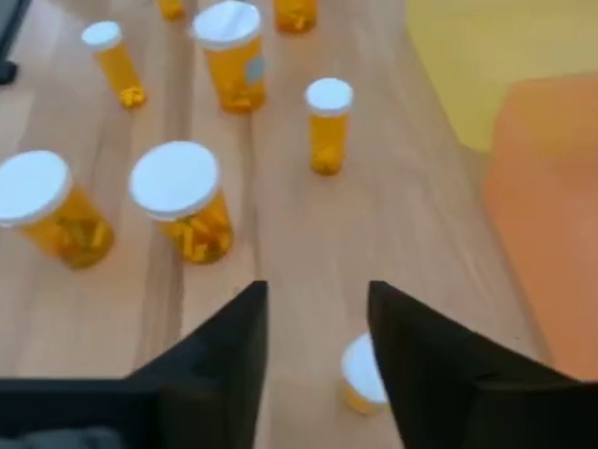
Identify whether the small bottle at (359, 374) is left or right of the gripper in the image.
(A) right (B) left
A
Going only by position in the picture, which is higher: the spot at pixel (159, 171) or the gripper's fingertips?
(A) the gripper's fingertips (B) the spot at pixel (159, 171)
B
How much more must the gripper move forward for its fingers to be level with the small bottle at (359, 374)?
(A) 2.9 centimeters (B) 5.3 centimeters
A
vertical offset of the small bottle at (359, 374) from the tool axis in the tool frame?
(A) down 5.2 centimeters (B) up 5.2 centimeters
A
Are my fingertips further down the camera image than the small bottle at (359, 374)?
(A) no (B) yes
A
